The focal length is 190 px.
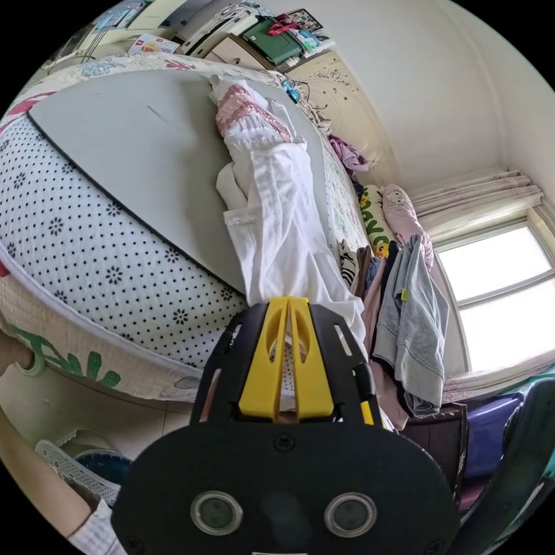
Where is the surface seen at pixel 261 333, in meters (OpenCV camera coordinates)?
(-0.008, 0.028, 0.092)

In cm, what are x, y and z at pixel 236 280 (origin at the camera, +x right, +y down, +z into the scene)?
(-3.8, 0.2, 17.2)

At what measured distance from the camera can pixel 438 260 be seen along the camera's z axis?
1.45m

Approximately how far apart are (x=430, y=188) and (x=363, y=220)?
4.781 feet

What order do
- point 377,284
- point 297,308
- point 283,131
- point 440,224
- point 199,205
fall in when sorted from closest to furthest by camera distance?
point 297,308
point 199,205
point 283,131
point 377,284
point 440,224

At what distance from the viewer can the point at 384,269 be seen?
0.46 meters

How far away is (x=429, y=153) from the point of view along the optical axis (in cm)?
154.8

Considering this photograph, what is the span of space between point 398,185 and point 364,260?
90.87 inches

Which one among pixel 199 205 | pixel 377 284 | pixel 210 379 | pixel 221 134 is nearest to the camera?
pixel 210 379

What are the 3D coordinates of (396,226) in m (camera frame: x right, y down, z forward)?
(0.890, -0.403, 1.239)

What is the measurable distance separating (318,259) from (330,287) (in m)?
0.06

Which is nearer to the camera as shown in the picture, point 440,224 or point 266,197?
point 266,197

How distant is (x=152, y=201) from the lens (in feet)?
0.40

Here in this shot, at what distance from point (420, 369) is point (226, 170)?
0.47m

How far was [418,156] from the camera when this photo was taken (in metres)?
1.64

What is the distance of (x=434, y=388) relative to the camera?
0.27 m

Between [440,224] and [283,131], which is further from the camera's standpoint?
[440,224]

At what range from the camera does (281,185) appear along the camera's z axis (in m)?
0.18

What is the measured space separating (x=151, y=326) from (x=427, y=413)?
56.7cm

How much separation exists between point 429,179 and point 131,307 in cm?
302.4

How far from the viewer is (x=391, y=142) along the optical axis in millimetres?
1621

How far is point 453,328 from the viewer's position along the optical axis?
1.11m

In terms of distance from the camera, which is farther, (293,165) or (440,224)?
(440,224)
